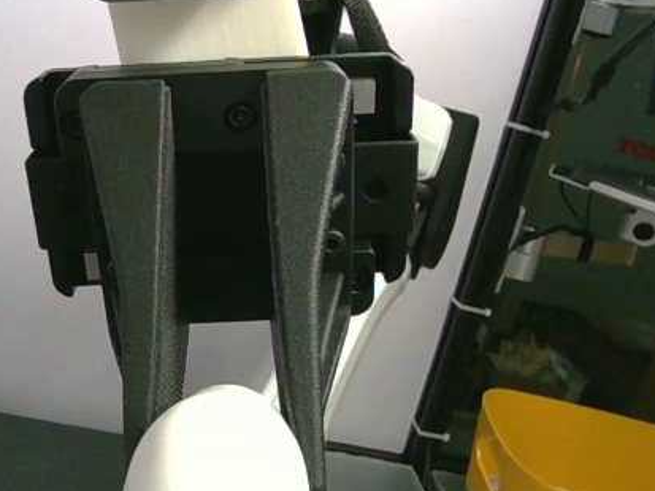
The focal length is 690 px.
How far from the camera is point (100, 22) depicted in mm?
648

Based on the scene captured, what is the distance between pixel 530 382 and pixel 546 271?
51.8 centimetres

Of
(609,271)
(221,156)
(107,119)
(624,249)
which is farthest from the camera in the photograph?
(609,271)

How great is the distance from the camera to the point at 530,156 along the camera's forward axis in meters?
0.758

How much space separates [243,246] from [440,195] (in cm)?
35.2

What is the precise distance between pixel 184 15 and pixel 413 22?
1.921 feet

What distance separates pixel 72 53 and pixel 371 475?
1.852ft

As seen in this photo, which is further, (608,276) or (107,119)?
(608,276)

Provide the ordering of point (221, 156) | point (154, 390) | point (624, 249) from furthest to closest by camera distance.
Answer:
point (624, 249) > point (221, 156) > point (154, 390)

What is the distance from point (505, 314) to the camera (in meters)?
3.075

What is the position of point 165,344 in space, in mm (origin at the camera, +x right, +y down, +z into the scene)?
(-32, 19, 133)

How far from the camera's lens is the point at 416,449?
85.1 centimetres

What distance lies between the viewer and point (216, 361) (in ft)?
2.537

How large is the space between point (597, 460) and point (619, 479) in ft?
0.108

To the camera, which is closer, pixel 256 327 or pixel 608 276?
pixel 256 327

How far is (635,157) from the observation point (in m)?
2.816

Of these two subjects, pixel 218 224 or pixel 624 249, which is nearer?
pixel 218 224

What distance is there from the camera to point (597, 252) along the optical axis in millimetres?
866

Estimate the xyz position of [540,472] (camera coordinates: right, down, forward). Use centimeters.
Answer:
(23.8, 25.9, 84.3)

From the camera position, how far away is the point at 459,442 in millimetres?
856

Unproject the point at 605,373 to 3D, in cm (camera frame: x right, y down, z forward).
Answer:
(117.9, 54.4, 318.9)

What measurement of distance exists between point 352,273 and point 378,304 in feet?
1.091

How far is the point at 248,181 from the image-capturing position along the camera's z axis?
174 mm
